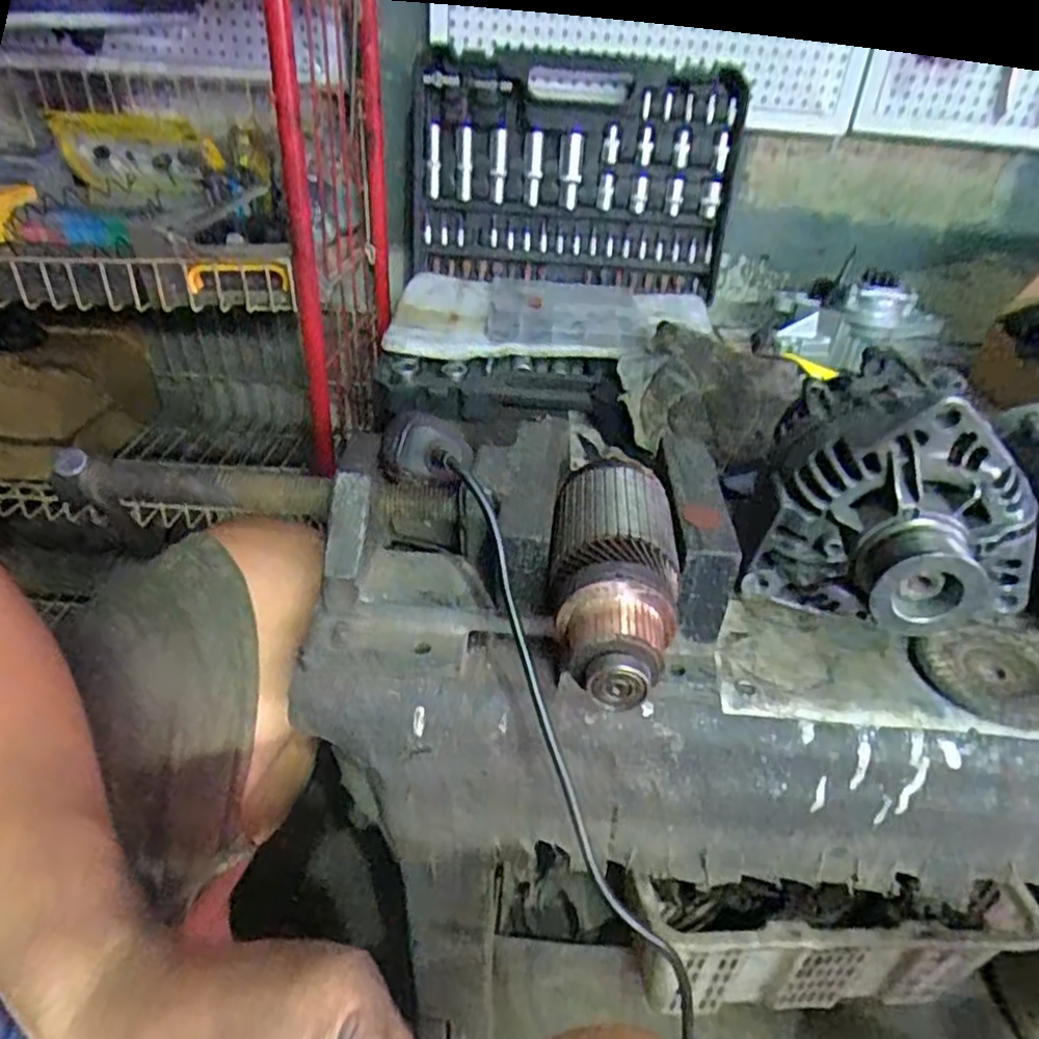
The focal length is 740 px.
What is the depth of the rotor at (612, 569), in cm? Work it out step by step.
Edges: (615, 460), (615, 709)
Physical size ~ 14.0 cm
Size in the image = 709 - 460 = 249 px
Distance = focal length * physical size / size in the image = 740 * 14.0 / 249 = 41.6 cm
